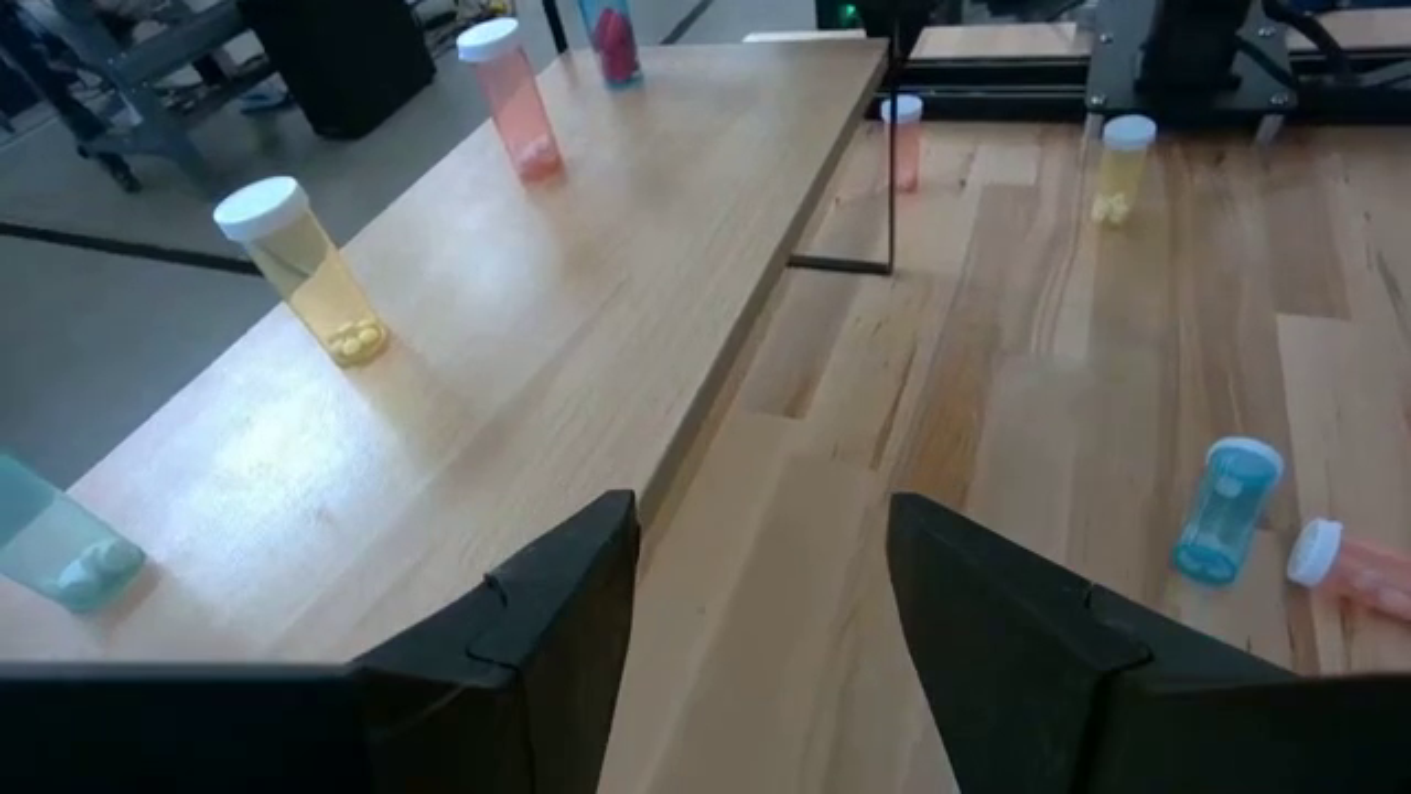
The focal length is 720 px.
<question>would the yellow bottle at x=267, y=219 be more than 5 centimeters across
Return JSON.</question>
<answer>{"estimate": false}</answer>
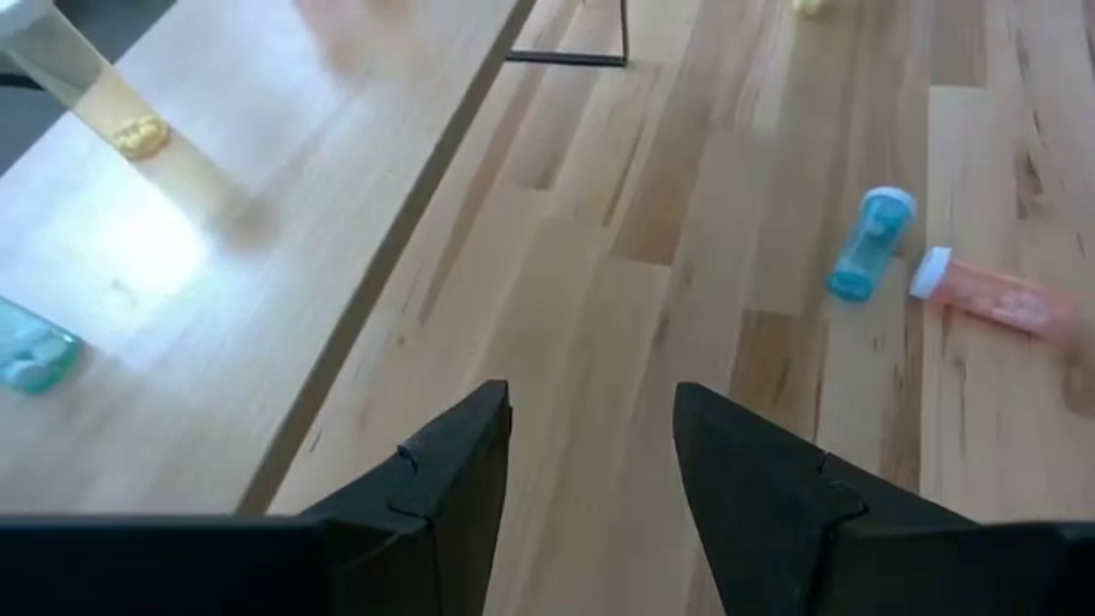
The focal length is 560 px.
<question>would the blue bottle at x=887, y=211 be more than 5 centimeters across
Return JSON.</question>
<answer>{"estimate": false}</answer>
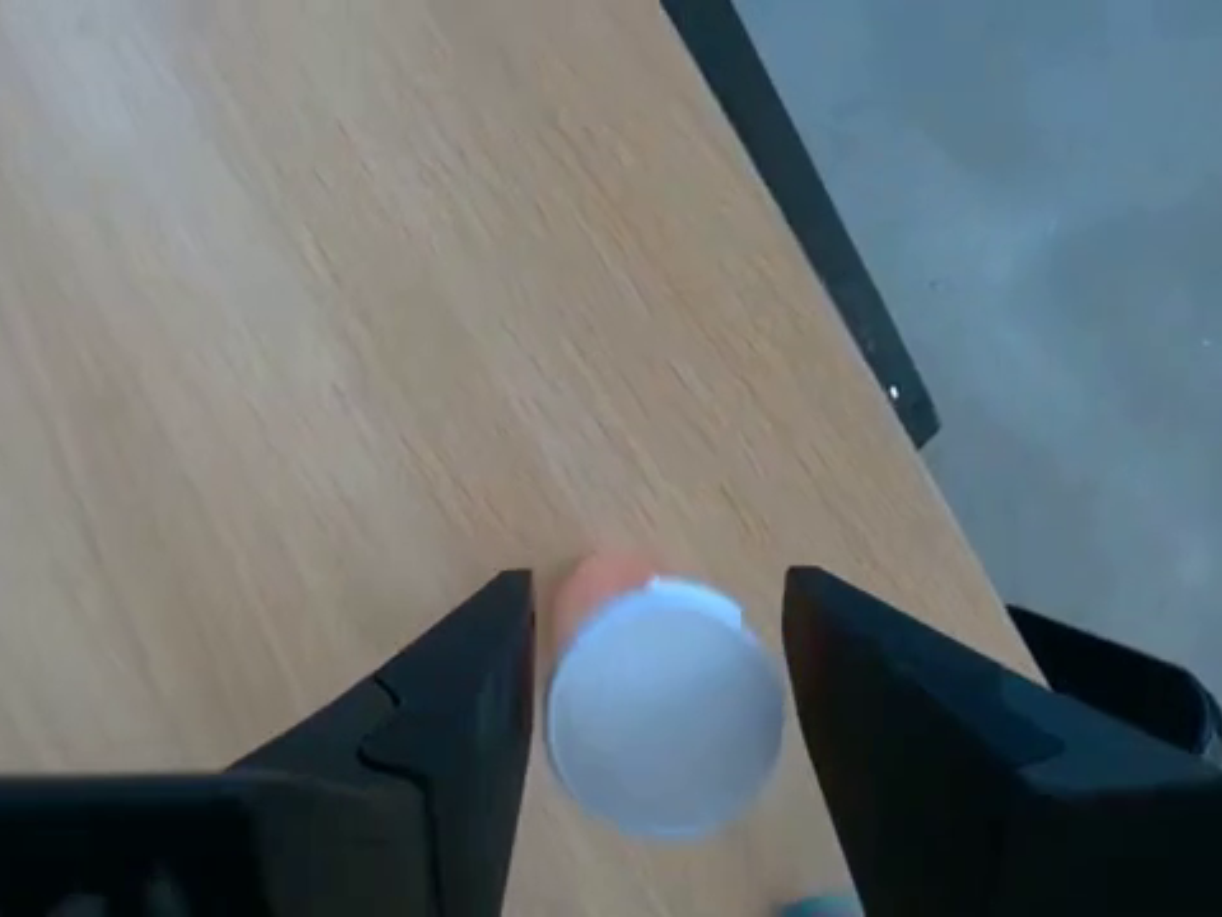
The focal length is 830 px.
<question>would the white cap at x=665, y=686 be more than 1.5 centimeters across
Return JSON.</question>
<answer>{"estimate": true}</answer>
